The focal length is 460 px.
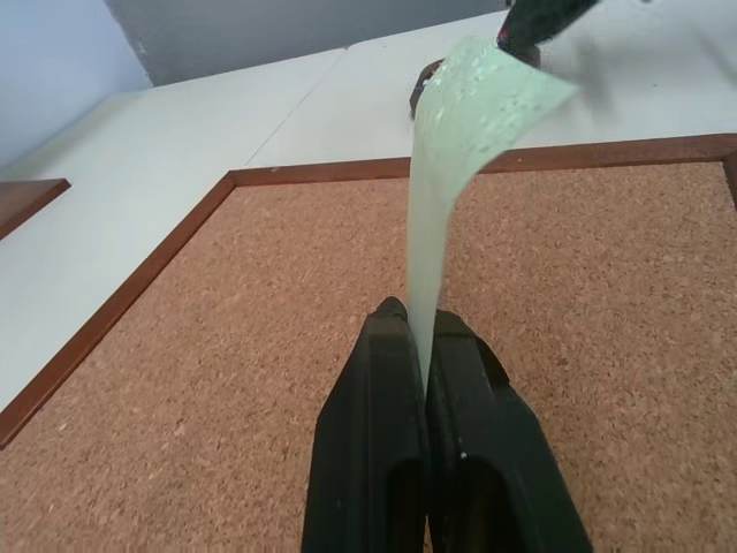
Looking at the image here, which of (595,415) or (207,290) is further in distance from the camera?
(207,290)

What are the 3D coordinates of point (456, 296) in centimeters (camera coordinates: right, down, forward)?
(3.3, 0.6, 17.4)

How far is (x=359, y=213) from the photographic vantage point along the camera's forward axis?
0.769 ft

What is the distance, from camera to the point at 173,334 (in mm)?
204

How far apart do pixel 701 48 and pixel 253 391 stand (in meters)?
0.321

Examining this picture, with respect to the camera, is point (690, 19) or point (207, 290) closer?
point (207, 290)

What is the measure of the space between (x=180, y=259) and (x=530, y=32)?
24.5 centimetres

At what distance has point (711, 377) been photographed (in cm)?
12.6

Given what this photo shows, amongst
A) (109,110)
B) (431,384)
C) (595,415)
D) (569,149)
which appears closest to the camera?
(431,384)

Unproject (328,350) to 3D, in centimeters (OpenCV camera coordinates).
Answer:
(-1.6, 2.7, 17.2)

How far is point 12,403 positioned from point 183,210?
6.38 inches

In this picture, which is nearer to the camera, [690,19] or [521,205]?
[521,205]

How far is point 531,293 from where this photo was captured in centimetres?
16.5

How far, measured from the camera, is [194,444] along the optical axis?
0.157 m

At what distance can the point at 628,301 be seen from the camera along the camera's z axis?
0.495ft

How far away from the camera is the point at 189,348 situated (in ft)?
0.638

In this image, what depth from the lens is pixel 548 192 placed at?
204 millimetres

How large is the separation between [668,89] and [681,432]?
21.4cm

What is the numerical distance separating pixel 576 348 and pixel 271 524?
106 mm

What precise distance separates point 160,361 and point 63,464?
0.049 meters

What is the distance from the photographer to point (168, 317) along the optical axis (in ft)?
0.705

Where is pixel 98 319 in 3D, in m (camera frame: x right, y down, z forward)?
(-0.138, 0.020, 0.229)

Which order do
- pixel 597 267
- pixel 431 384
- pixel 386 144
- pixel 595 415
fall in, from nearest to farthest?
pixel 431 384, pixel 595 415, pixel 597 267, pixel 386 144
